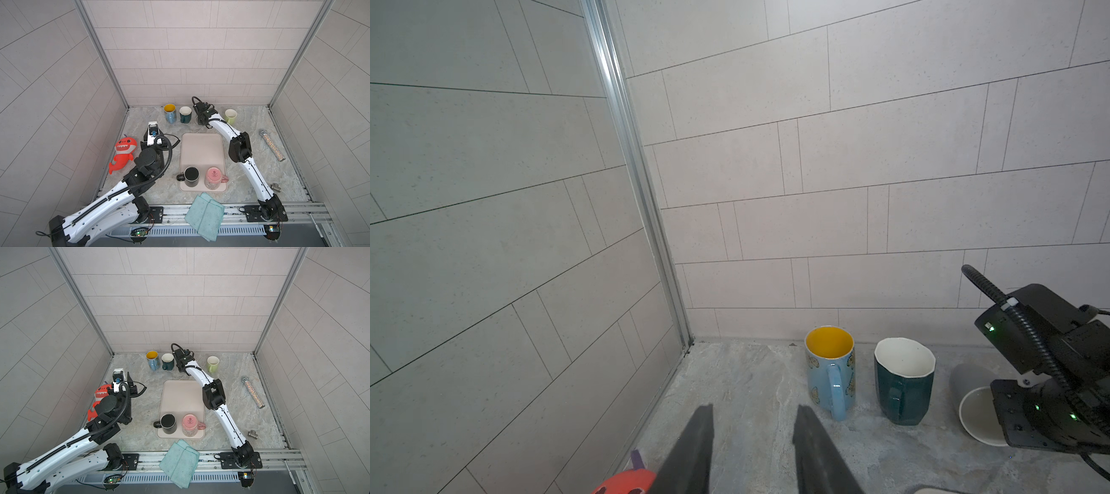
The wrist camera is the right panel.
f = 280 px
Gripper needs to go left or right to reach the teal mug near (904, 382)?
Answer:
Right.
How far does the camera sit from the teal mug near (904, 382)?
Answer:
41.3 cm.
